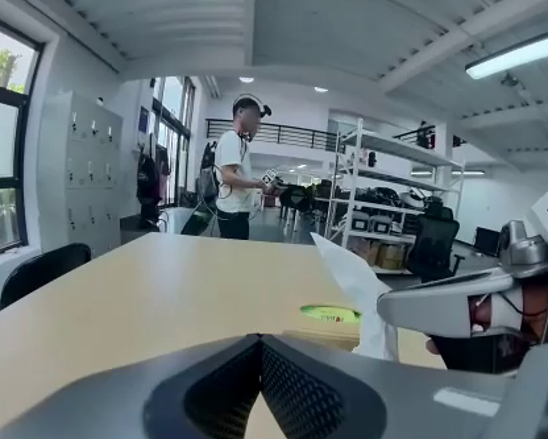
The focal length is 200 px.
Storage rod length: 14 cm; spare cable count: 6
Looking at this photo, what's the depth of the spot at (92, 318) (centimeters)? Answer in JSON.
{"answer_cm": 25}

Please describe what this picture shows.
The picture shows a wide-angle view across a light-coloured table in a bright workshop-like room, with a person standing beyond it, metal shelving behind, and parts of robotic or gripper equipment in the foreground.

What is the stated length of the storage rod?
14 cm

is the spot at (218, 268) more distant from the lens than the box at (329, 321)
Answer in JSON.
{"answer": true}

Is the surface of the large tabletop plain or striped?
Plain

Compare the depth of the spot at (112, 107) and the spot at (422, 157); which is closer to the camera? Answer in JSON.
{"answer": "spot at (112, 107)"}

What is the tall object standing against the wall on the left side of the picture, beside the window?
It is a light grey bank of lockers.

